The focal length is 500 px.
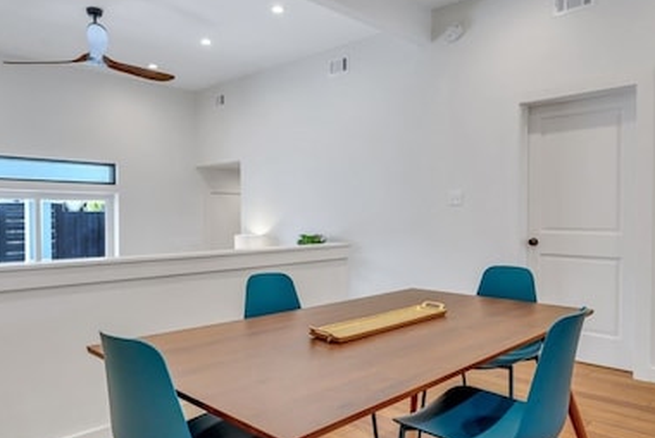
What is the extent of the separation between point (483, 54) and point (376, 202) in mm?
1630

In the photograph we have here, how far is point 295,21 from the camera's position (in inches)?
182

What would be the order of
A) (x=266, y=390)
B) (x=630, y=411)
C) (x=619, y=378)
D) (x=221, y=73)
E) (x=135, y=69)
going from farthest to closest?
(x=221, y=73) → (x=135, y=69) → (x=619, y=378) → (x=630, y=411) → (x=266, y=390)

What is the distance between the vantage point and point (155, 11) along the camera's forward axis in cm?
429

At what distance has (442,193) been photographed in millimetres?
4422

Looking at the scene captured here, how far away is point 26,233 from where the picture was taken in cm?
583

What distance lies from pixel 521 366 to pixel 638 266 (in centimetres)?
108

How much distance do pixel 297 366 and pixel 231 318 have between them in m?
1.80

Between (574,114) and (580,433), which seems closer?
(580,433)

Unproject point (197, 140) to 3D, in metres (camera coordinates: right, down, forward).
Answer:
(-1.84, -1.10, 7.07)

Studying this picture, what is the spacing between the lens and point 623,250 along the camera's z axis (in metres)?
3.56

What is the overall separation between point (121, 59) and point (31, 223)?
2184 millimetres

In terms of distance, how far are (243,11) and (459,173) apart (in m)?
2.32

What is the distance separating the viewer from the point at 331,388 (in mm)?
1287

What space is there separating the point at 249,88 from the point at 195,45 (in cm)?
119

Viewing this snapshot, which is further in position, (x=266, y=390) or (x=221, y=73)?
(x=221, y=73)

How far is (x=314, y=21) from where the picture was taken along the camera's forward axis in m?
4.63

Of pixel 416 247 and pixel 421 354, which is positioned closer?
pixel 421 354

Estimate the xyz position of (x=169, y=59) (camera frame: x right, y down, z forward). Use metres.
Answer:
(-1.78, -1.79, 5.64)

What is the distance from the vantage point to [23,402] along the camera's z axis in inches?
88.1

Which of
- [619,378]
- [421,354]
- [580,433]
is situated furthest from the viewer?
[619,378]

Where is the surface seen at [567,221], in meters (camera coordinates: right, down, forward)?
(1.83, 0.02, 3.87)

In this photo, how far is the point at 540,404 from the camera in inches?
55.9
